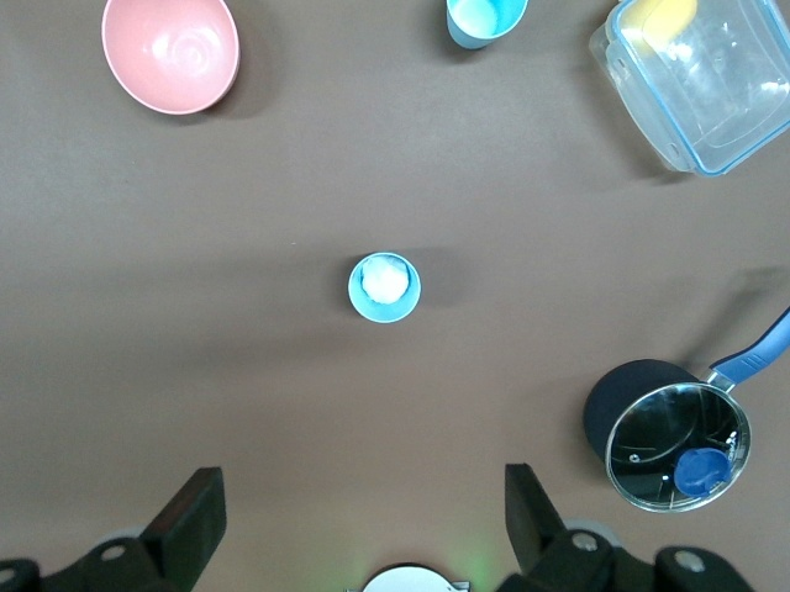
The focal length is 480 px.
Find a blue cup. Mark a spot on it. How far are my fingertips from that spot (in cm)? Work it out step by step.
Where the fingertips would meet: at (366, 471), depth ~ 16.4 cm
Blue cup: at (475, 21), depth ~ 51.8 cm
Forward = object depth - fingertip depth = 51.8 - 16.4 = 35.4 cm
Right of the fingertips ~ 9.6 cm
Down from the fingertips ~ -36.2 cm
Distance = sqrt(forward**2 + right**2 + down**2) = sqrt(35.4**2 + 9.6**2 + (-36.2)**2) = 51.5 cm
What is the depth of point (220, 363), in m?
0.617
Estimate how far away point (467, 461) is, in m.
0.657
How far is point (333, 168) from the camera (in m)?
0.557
